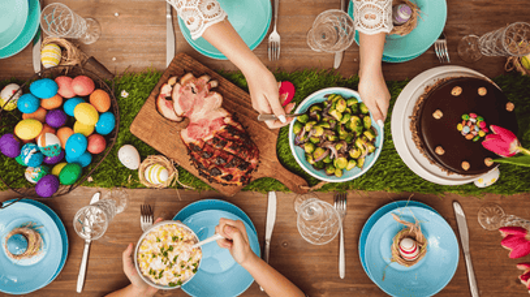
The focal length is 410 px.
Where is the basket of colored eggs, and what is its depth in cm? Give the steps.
Location: (52, 130)
Edges: (4, 183), (100, 78)
Size in pixels = √((100 − 4)² + (183 − 78)²) = 142 px
True size ≈ 33.0 cm
Distance = focal length × true size ÷ size in pixels = 410 × 33.0 ÷ 142 = 95.3 cm
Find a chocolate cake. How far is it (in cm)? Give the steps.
Location: (460, 123)
Edges: (429, 158), (494, 85)
Size in pixels = √((494 − 429)² + (158 − 85)²) = 98 px
True size ≈ 19.9 cm
Distance = focal length × true size ÷ size in pixels = 410 × 19.9 ÷ 98 = 83.3 cm
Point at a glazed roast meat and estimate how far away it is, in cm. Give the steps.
Location: (209, 130)
Edges: (172, 77), (246, 183)
Size in pixels = √((246 − 172)² + (183 − 77)²) = 129 px
True size ≈ 30.5 cm
Distance = focal length × true size ÷ size in pixels = 410 × 30.5 ÷ 129 = 96.9 cm
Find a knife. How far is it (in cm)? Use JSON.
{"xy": [466, 249], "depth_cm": 95.9}
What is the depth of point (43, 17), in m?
0.940
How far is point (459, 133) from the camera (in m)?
0.826
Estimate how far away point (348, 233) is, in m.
0.977
